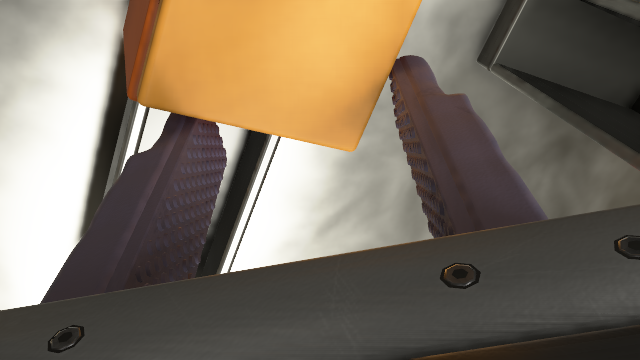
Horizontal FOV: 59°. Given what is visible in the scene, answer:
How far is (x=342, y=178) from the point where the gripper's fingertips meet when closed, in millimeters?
100

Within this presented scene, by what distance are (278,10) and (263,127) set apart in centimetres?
3.3

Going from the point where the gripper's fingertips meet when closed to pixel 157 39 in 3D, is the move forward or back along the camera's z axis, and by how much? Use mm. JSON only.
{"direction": "back", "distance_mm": 45}

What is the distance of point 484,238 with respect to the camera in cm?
7.4

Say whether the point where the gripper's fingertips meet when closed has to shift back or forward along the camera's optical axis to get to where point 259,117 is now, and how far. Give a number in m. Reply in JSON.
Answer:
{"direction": "back", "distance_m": 0.026}

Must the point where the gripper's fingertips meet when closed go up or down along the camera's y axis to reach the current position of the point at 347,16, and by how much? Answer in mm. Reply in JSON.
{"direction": "up", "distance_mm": 21}

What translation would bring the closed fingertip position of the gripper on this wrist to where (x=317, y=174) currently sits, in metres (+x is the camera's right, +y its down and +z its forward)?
(0.004, 0.019, 0.091)

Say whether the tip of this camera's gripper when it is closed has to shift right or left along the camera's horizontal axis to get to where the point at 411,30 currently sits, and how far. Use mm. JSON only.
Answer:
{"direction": "right", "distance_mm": 45}

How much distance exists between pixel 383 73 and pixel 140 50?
0.218 feet

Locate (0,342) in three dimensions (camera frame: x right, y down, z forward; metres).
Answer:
(-0.042, 0.021, 0.075)

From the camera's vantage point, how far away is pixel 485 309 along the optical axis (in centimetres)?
6.3

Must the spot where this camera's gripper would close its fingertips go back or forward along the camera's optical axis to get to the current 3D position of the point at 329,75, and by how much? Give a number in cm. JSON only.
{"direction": "back", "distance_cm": 2.6}

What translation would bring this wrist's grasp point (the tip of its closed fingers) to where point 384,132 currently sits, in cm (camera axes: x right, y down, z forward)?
(3.6, -0.1, 9.0)

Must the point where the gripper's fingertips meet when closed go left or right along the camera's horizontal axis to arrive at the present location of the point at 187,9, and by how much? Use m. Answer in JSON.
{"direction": "left", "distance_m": 0.027}

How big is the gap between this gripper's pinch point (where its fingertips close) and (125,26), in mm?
67

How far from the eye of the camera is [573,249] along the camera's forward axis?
0.226 feet

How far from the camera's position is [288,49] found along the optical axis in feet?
0.494

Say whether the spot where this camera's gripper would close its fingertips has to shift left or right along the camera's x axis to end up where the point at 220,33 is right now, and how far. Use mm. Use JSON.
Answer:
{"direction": "left", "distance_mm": 20}

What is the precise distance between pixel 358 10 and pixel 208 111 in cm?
4.8

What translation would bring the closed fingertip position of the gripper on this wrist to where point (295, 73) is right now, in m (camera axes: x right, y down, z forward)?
(-0.002, -0.007, -0.030)
